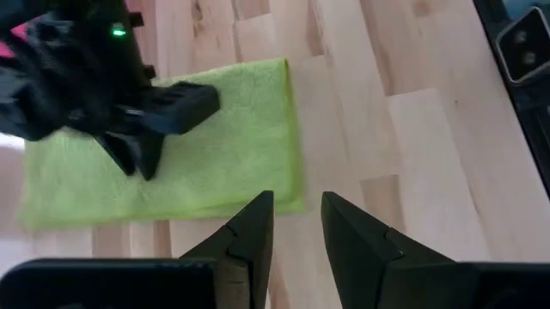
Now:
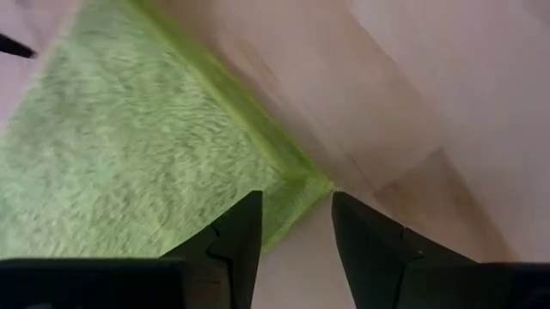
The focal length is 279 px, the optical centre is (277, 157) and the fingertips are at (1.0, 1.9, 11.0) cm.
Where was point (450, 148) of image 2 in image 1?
[401, 177]
